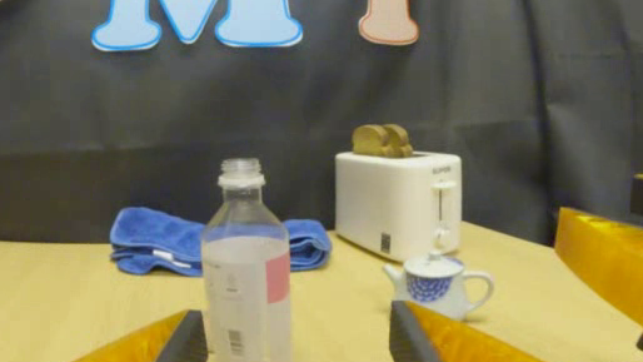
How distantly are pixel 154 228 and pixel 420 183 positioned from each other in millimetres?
415

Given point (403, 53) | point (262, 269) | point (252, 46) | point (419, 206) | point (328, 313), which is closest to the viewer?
point (262, 269)

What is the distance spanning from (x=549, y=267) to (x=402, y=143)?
12.60 inches

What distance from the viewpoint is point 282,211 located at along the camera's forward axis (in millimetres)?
719

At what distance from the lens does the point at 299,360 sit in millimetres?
328

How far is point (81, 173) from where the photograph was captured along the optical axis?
59.6cm

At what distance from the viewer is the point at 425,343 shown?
0.117 meters

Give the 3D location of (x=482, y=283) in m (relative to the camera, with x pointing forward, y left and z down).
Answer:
(0.473, -0.208, 0.154)

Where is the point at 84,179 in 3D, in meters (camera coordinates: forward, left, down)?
(0.599, 0.404, 0.007)

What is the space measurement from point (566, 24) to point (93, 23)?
3.268 ft

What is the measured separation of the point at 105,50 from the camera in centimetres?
57.2

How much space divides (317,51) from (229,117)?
0.715 ft

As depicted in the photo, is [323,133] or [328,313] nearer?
[328,313]

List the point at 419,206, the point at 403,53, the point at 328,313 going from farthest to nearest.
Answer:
the point at 403,53
the point at 419,206
the point at 328,313

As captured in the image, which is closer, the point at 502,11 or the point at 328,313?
the point at 328,313

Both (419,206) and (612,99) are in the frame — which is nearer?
(419,206)

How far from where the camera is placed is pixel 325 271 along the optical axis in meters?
0.558

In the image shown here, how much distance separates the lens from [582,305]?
37.1cm

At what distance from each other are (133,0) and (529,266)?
31.61 inches

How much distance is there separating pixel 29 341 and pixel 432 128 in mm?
825

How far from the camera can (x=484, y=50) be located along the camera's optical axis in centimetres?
84.2

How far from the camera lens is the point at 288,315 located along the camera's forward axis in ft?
0.917

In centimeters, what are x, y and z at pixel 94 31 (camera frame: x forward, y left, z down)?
(55.9, 38.9, -28.3)
